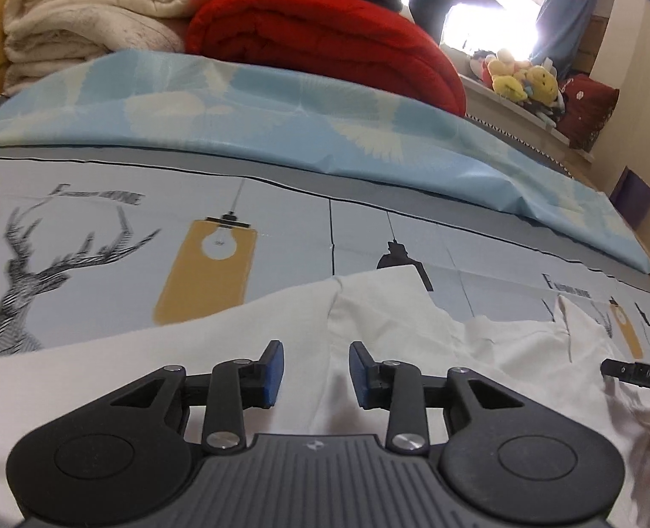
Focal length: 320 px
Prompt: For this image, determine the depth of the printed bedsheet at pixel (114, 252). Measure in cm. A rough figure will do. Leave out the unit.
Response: 21

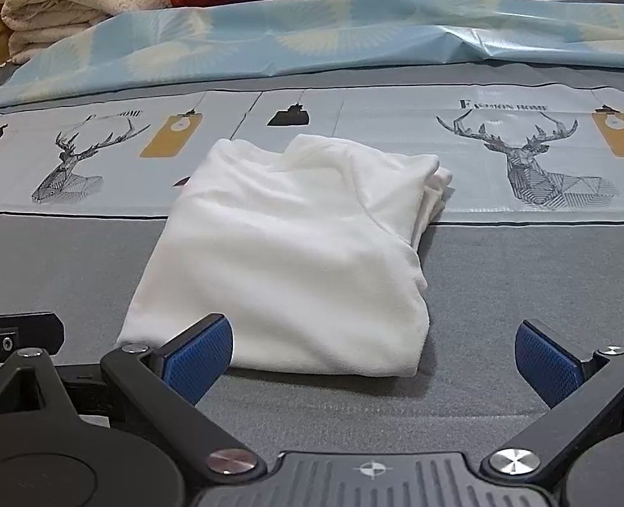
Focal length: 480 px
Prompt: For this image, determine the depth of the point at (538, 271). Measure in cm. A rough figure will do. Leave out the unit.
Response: 38

